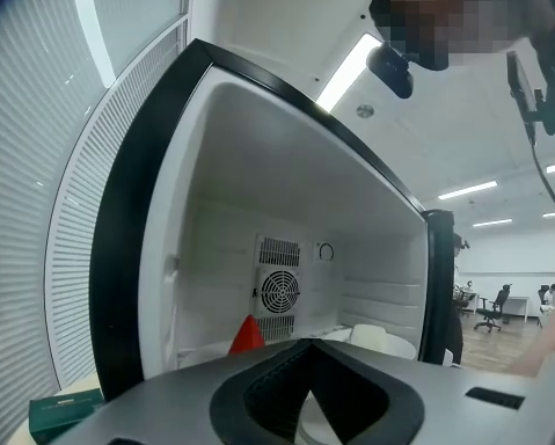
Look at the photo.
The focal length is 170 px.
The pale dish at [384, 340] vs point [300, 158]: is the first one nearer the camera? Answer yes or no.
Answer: no
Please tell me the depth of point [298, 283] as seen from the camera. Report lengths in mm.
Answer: 340 mm
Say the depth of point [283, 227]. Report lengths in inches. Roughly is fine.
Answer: 14 in
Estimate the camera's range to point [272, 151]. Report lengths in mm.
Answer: 157 mm
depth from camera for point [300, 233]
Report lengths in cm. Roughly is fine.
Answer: 37 cm
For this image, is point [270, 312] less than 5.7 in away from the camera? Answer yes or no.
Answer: no
